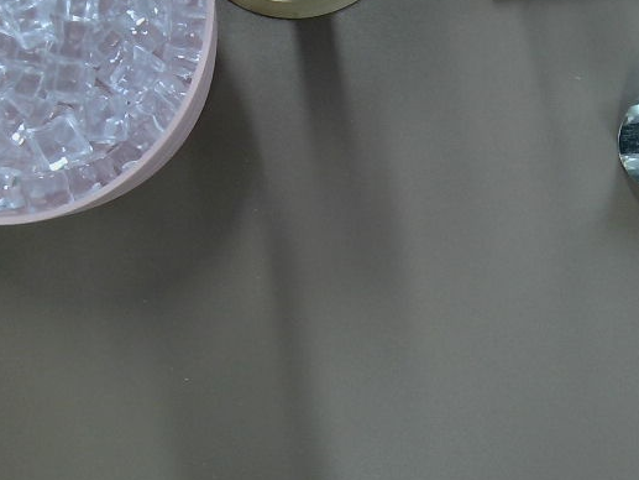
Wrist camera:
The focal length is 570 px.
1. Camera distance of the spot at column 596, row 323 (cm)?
34.3 centimetres.
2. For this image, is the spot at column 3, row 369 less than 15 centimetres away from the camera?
No.
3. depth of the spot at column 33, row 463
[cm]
35.6 centimetres.
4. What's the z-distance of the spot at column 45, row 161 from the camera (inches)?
11.8 inches.
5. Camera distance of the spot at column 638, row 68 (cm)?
34.8 centimetres.
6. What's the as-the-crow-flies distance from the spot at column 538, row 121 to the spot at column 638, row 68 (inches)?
2.7 inches.
